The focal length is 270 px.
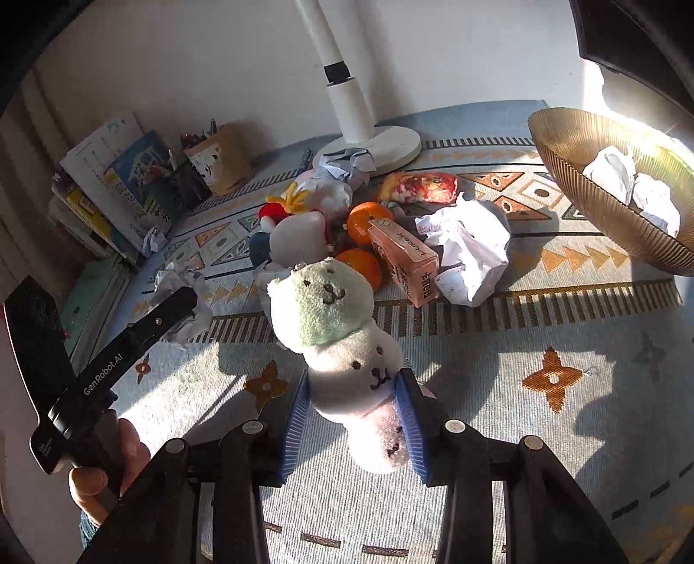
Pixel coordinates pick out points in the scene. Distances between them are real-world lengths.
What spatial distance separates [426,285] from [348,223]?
3.35 inches

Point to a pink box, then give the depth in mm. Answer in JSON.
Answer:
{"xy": [404, 256], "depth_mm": 161}

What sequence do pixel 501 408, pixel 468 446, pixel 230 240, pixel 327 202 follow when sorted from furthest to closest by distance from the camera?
pixel 230 240 > pixel 327 202 > pixel 501 408 > pixel 468 446

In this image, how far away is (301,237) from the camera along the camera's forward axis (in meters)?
0.206

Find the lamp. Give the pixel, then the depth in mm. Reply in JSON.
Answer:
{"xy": [356, 113], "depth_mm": 304}

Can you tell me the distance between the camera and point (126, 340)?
0.353ft

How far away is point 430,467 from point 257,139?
1.807ft

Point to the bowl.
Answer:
(577, 182)

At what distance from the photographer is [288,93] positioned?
13.33 inches

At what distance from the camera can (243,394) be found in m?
0.192

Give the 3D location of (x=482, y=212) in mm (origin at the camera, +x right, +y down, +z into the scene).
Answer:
(80, -58, 140)

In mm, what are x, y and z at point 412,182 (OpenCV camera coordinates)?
(61, -123, 238)

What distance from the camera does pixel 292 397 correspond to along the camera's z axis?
0.318ft

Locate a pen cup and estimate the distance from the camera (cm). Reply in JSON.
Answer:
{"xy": [221, 161], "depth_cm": 37.2}

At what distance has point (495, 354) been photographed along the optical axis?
5.94 inches

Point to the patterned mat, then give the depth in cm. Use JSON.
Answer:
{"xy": [564, 330], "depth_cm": 14.0}

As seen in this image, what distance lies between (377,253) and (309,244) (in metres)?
0.055

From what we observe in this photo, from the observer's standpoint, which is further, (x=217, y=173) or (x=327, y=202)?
(x=217, y=173)

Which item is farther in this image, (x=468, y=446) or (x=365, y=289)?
(x=365, y=289)

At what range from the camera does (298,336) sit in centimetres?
11.3

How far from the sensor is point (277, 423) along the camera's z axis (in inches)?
3.21

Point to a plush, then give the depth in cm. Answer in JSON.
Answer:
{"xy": [343, 343], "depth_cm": 11.2}

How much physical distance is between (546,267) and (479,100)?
1.125 ft
